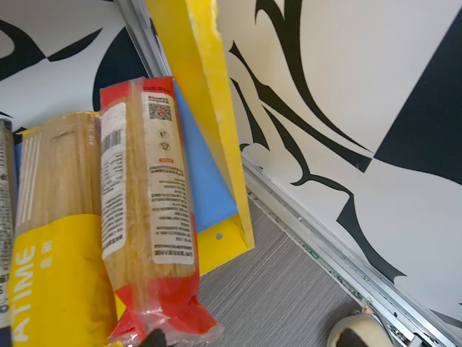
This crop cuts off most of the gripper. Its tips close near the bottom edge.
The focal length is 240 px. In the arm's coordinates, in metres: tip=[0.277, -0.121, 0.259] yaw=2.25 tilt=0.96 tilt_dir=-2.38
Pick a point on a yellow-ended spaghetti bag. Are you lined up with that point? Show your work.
Yellow-ended spaghetti bag: at (59, 288)
Where the gripper would land if lowered vertically: (275, 338)
Offset right in the image ≈ -0.153 m
Offset up in the image ≈ 0.033 m
Image right, in the arm's axes = (cos(yaw), sin(yaw)) = (cos(2.25), sin(2.25)) = (-0.628, 0.778)
Image up, in the arm's axes = (-sin(yaw), cos(yaw)) = (-0.778, -0.628)
Move = offset right * image right + offset up * image up = -0.153 * (-0.628, 0.778) + 0.033 * (-0.778, -0.628) = (0.070, -0.140) m
Target = tip + move = (0.277, -0.121) + (0.070, -0.140) = (0.347, -0.261) m
Length of the move = sqrt(0.070^2 + (-0.140)^2) = 0.157 m
Lined up (within 0.02 m)? 0.157 >= 0.02, so no
